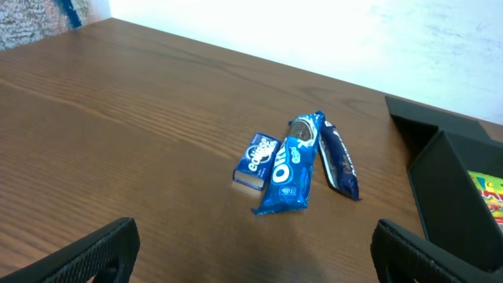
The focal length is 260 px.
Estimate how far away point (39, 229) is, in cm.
22.8
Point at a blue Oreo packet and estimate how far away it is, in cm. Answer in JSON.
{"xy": [287, 192], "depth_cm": 26.4}
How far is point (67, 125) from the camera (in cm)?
33.2
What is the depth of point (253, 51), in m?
0.64
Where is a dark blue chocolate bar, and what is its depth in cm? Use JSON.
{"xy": [338, 164], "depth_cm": 33.0}
